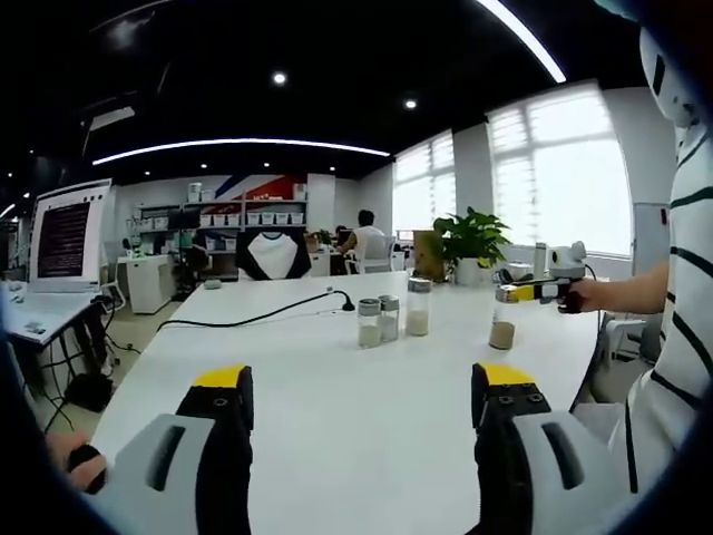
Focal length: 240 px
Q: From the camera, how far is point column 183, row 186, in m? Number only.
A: 3.853
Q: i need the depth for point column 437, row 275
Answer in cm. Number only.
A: 108.7
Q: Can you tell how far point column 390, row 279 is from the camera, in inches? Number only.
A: 46.5
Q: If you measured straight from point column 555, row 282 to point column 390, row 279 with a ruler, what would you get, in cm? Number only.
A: 88.4
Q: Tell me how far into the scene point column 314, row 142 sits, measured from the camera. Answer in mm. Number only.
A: 3381
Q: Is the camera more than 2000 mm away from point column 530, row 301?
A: Nope
